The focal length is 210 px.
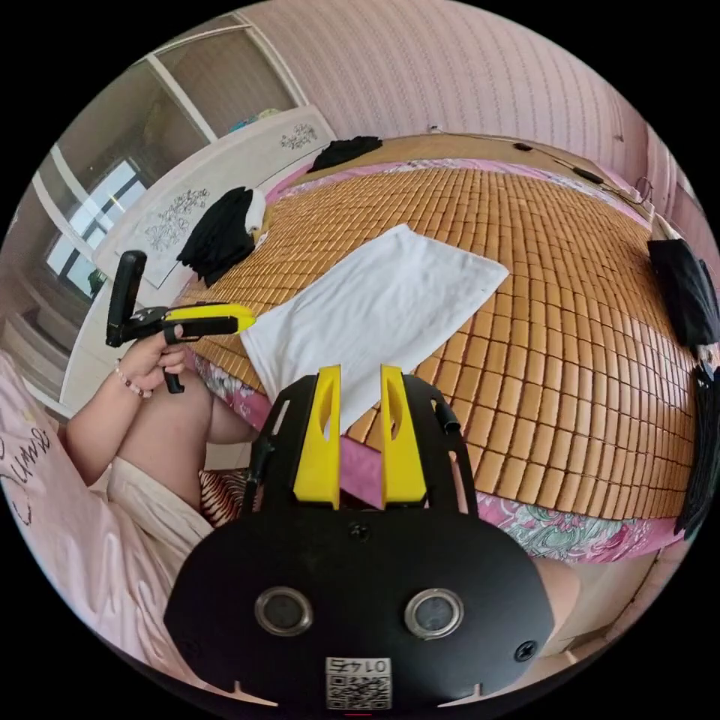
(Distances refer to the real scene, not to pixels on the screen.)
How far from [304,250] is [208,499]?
0.600 m

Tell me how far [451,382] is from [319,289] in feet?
0.865

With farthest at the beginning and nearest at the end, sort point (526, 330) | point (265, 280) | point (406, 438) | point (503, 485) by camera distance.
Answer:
point (265, 280) > point (526, 330) > point (503, 485) > point (406, 438)

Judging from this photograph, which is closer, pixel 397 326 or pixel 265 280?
pixel 397 326

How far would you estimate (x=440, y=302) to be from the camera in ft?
0.906

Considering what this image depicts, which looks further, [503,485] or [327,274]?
[327,274]

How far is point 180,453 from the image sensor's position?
0.295 m

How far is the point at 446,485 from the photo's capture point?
59 millimetres

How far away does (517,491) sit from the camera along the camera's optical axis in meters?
0.164

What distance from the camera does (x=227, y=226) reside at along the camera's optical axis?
0.542m

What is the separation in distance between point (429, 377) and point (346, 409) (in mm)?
109

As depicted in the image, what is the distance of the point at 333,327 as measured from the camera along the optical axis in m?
0.314

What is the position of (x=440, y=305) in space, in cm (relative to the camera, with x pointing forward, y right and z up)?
(27.4, 10.9, 8.8)

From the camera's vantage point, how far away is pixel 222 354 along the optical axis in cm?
41.0

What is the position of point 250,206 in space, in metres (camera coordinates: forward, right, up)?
(0.581, -0.416, 0.603)

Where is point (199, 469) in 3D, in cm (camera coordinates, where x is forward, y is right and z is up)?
(32.2, -32.9, -20.5)

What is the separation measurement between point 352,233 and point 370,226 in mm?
50

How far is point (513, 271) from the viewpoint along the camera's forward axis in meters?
0.270

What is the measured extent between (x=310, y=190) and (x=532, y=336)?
1115 millimetres

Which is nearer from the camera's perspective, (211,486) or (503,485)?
(503,485)

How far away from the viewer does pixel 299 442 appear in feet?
0.243

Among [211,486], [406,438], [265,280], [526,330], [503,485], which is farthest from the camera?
[265,280]

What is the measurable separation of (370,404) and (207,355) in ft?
1.436
